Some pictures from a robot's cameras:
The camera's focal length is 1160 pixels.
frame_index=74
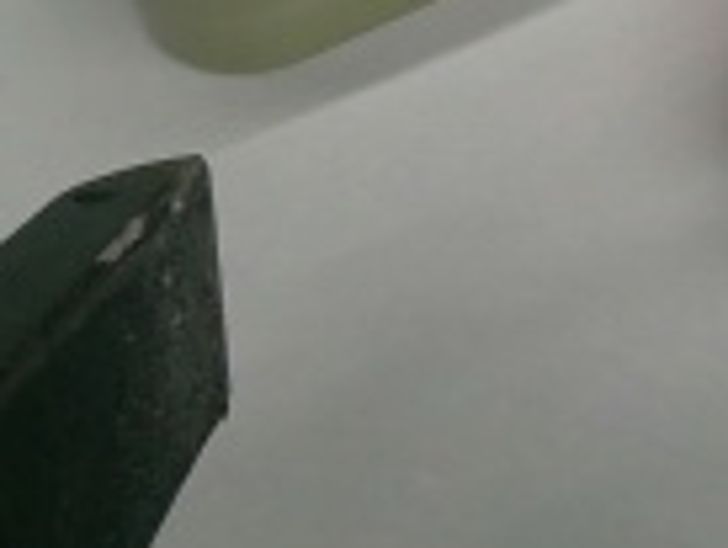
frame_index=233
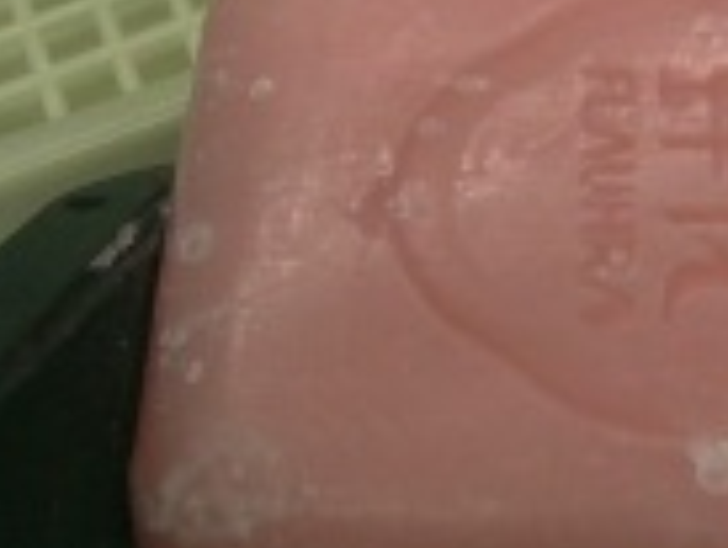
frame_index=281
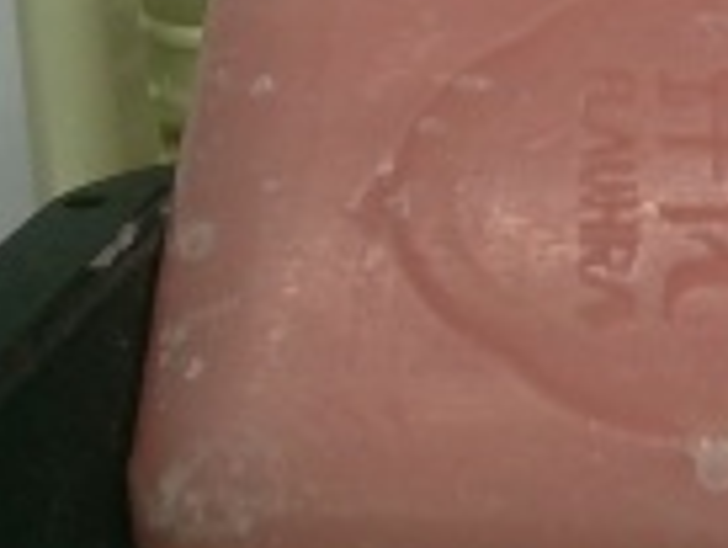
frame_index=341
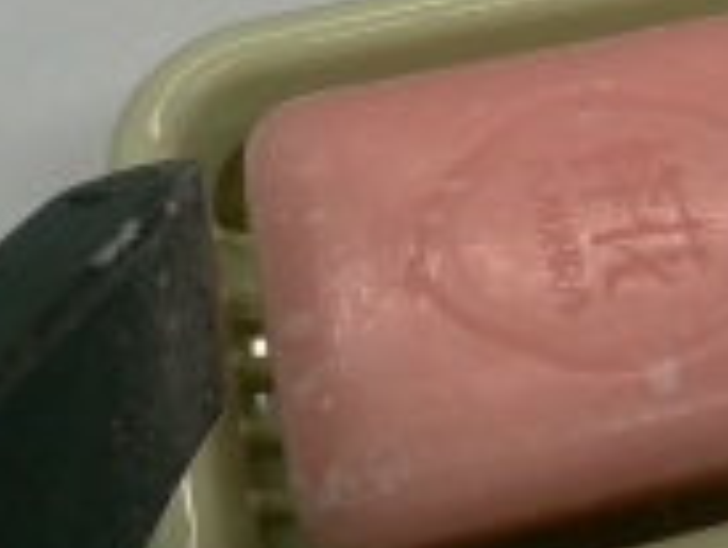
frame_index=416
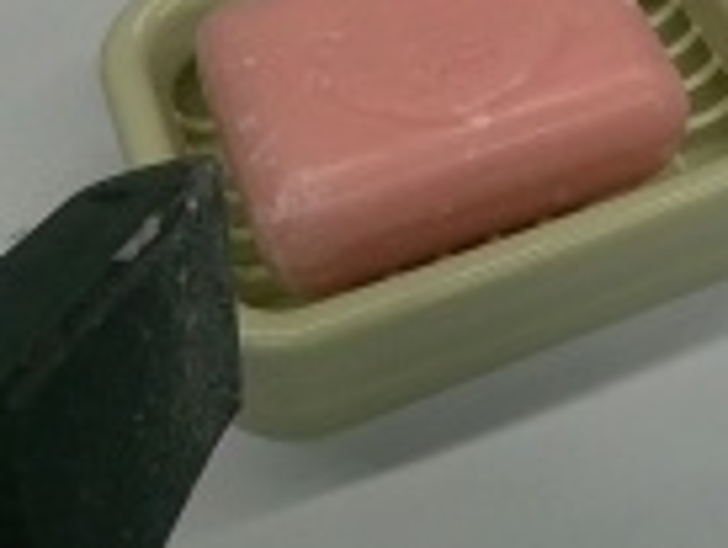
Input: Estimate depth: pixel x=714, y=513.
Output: 20.0 centimetres
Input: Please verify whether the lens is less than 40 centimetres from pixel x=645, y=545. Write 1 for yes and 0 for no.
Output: 1
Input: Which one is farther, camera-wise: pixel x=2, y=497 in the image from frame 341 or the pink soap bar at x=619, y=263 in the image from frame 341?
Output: the pink soap bar at x=619, y=263 in the image from frame 341
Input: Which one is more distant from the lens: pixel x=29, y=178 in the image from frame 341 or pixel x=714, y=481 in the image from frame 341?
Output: pixel x=29, y=178 in the image from frame 341
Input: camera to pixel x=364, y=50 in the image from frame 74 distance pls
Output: 18.8 centimetres
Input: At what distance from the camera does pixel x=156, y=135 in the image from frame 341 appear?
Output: 14.8 centimetres
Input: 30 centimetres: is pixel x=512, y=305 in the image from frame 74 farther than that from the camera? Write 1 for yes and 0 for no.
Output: 0
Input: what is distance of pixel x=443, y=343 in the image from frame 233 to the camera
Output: 7.4 centimetres
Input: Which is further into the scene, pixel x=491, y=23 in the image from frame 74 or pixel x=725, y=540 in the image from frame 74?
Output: pixel x=491, y=23 in the image from frame 74
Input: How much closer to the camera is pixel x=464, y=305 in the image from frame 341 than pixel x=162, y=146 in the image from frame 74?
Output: 6.4 centimetres
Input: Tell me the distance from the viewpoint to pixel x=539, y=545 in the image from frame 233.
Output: 6.9 centimetres
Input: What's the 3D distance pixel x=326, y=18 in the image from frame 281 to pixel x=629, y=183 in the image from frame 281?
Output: 2.5 centimetres
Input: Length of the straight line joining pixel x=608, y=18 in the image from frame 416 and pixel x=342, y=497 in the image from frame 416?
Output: 9.6 centimetres
